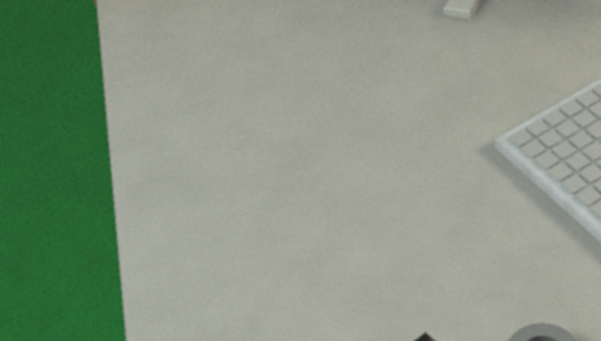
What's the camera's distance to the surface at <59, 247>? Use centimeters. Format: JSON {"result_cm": 229.7}
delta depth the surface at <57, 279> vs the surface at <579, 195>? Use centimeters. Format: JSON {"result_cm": 124.4}
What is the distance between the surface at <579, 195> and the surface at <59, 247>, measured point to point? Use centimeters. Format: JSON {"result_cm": 149.5}
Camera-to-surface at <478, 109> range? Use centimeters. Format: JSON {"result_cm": 111.8}
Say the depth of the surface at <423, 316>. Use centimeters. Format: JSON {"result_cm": 96.2}
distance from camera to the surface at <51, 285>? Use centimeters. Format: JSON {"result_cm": 223.0}
